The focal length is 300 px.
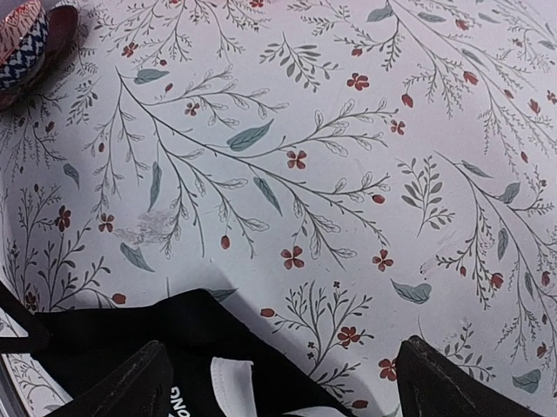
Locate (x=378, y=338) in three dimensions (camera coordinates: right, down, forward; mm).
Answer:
(58, 79, 158)

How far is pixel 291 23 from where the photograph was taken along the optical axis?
0.220 m

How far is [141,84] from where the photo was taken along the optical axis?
0.700 feet

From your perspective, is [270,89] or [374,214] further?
[270,89]

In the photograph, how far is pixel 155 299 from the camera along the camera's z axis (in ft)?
0.561

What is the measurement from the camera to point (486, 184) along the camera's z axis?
6.96 inches

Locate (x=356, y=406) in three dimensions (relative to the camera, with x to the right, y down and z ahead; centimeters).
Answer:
(4.6, 12.2, 14.8)

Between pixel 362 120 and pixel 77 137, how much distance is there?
8.96 inches

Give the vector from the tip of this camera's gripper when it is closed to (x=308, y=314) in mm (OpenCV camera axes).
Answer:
(15, 10, 71)

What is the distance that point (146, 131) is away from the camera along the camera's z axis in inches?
7.92

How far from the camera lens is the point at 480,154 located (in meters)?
0.183

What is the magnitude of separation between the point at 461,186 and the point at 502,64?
0.150m

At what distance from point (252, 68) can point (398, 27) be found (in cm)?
13.7

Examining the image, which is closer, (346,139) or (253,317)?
(253,317)

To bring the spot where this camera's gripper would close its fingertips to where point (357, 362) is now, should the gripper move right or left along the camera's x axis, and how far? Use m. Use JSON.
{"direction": "right", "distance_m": 0.044}

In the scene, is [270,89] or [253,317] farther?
[270,89]

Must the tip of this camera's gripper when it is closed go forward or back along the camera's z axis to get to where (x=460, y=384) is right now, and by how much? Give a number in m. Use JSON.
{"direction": "back", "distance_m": 0.036}

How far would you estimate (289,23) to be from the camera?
221mm

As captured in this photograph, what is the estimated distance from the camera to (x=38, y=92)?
0.741ft

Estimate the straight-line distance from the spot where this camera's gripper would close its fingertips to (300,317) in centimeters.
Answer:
7.3

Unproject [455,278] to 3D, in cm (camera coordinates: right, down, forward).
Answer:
(11.2, 4.6, 16.3)

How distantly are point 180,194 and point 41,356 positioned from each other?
0.491 feet

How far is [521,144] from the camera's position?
0.600 ft

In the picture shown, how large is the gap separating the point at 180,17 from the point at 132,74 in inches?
2.94

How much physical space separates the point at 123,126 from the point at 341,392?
0.242 meters
